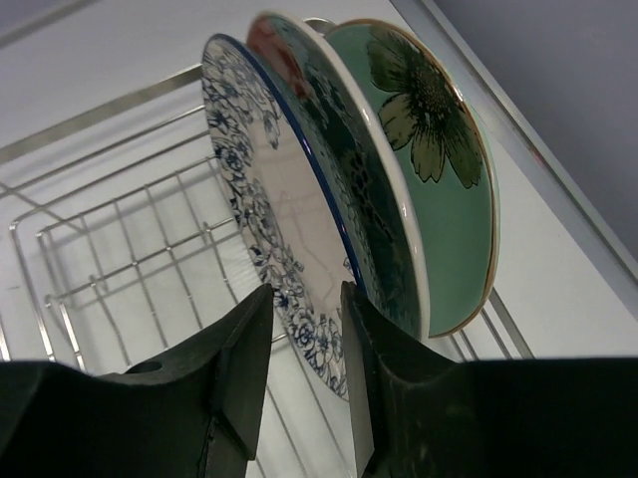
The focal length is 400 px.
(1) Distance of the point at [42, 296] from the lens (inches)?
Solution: Approximately 13.7 inches.
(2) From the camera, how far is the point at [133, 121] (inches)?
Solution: Looks like 15.3 inches.
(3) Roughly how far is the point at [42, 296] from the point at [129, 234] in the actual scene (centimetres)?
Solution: Around 9.2 centimetres.
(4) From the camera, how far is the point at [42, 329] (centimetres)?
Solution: Roughly 34.1 centimetres from the viewpoint.
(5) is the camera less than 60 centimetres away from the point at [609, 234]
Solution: yes
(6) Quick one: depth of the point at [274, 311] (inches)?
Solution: The point at [274, 311] sits about 13.4 inches away.
